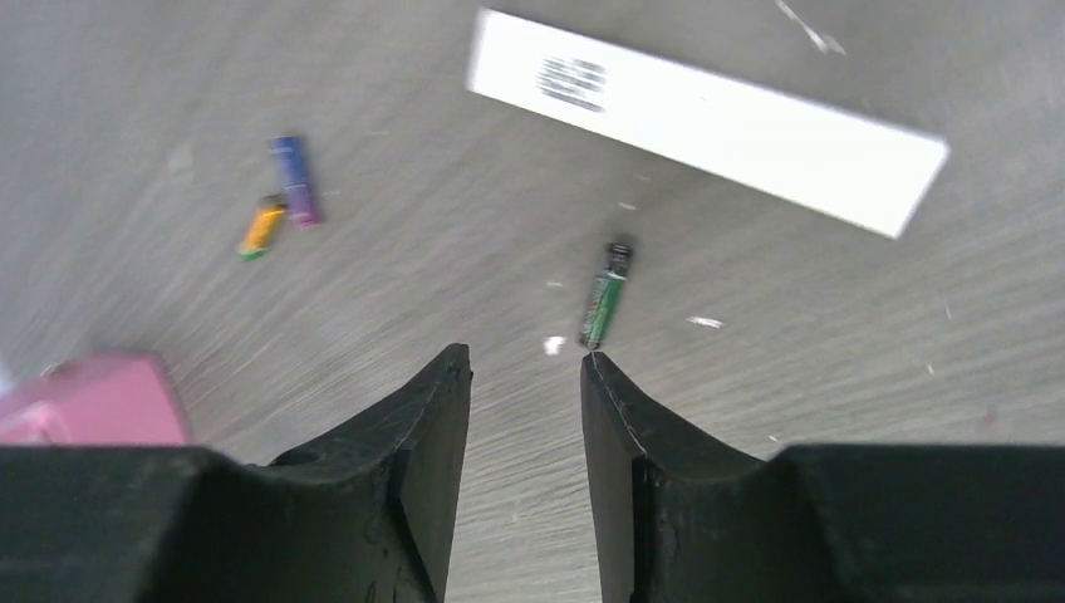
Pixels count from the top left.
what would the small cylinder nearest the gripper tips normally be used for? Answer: It's a battery, so it would power a small electronic device.
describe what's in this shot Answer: A dark two-jaw gripper is over a scuffed grey surface with a few small cylindrical cells, a long white strip with dark printing near one end, and part of a pink object at the left edge.
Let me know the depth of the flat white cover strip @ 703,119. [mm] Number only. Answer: 177
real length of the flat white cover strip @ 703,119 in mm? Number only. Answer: 159
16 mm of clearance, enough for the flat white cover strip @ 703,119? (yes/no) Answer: no
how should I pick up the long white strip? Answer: Grip it gently by an edge, avoid bending it.
